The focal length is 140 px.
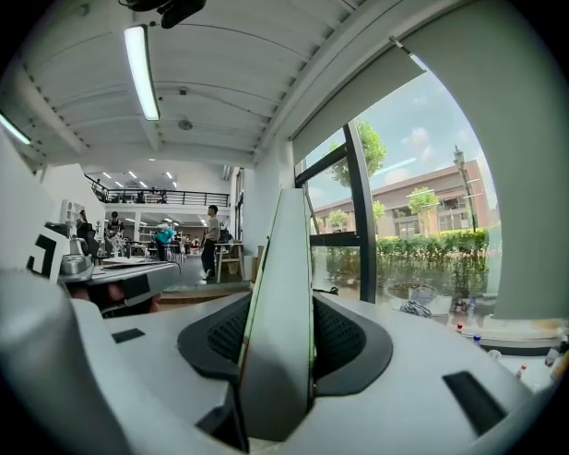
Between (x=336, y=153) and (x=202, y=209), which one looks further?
(x=202, y=209)

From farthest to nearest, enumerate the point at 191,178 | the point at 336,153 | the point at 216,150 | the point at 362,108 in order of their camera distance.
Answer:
the point at 191,178 → the point at 216,150 → the point at 336,153 → the point at 362,108

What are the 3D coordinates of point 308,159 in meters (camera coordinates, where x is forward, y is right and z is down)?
(1.740, 0.325, -0.920)

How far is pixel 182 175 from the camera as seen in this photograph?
6052 millimetres

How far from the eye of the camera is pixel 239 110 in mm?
1556

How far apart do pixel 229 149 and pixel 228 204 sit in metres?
5.356

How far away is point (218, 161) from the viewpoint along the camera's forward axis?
97.31 inches

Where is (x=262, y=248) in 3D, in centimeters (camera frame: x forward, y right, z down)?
(232.0, -37.5, 36.1)

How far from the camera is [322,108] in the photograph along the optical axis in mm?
1243

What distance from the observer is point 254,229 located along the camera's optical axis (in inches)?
110.77

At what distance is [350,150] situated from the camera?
3.449 ft

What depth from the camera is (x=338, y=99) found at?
1.024 m

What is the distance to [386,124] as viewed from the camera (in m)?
0.769

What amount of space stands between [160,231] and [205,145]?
316.7 centimetres

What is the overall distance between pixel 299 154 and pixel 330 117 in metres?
0.639

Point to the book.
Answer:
(283,248)

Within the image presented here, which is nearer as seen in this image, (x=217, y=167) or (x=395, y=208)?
(x=395, y=208)

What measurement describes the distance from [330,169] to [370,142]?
0.513 m
